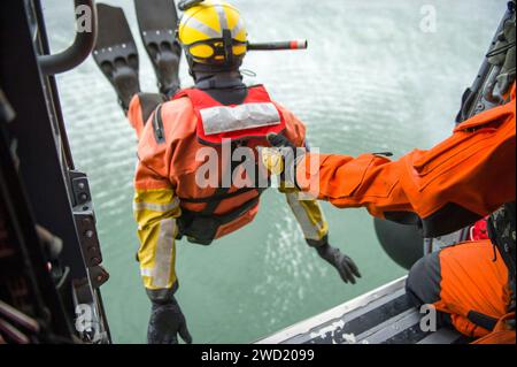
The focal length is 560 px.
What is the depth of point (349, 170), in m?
1.458
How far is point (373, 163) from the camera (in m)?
1.437
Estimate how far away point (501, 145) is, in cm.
115.2
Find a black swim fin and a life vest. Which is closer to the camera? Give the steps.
Black swim fin: pixel (117, 53), depth ≈ 231.3 cm
Life vest: pixel (215, 135), depth ≈ 169.0 cm
Depths: 169.0 < 231.3
Closer: life vest
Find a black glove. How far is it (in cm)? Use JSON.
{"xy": [287, 157], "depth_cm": 163.6}
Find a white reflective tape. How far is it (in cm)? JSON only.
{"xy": [239, 117], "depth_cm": 173.9}
